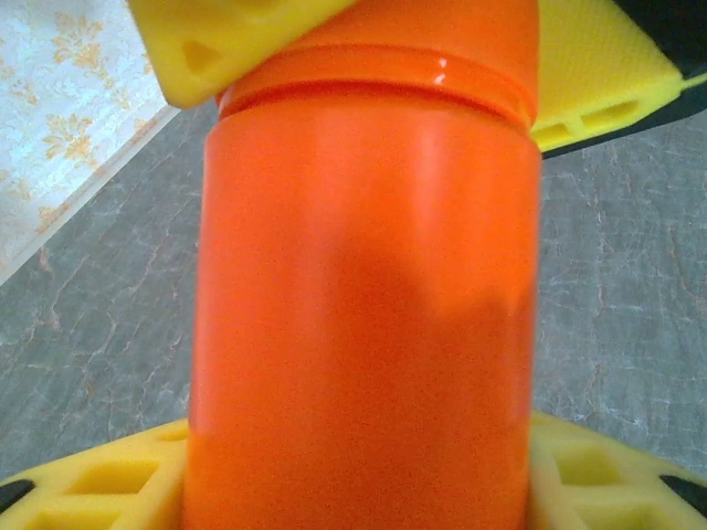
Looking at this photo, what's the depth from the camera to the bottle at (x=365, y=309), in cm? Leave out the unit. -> 5.1
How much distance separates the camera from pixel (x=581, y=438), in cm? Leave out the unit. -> 6.8
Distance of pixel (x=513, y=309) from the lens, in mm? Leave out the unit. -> 57
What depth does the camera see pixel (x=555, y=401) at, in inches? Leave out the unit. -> 10.9
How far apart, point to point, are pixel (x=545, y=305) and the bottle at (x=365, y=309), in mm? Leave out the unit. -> 295
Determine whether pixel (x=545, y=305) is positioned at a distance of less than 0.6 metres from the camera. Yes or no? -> yes
